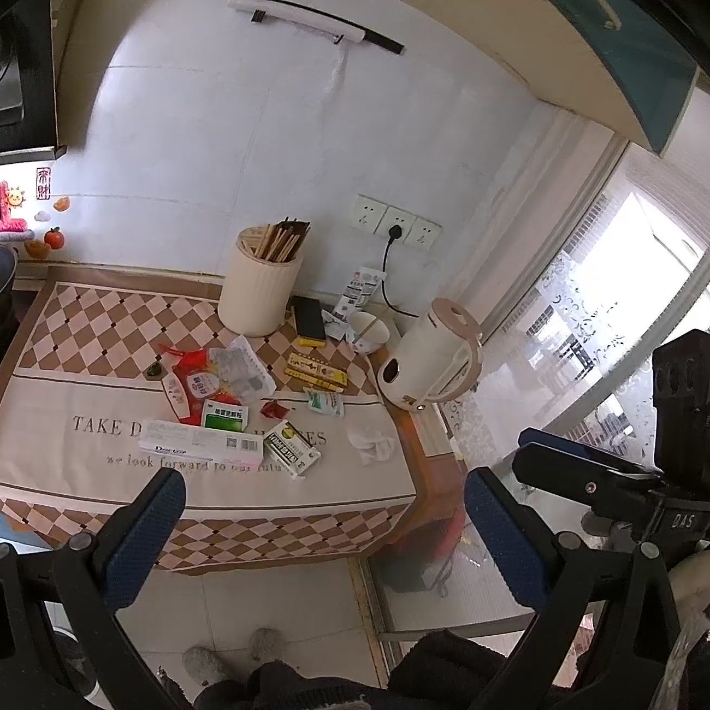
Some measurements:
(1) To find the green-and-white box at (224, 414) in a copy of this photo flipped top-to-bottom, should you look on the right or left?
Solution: left
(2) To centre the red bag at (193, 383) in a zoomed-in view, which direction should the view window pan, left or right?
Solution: left
